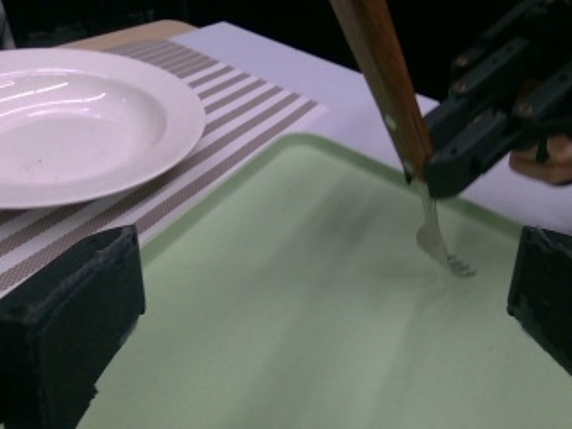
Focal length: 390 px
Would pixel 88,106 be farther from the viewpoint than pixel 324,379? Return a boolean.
true

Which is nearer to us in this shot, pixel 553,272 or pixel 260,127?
Pixel 553,272 is in front.

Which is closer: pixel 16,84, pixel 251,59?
Looks like pixel 16,84.

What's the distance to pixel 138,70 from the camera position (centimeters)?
It's about 35.0 centimetres away.

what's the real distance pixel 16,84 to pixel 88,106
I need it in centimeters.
Straight line: 5.4 centimetres.

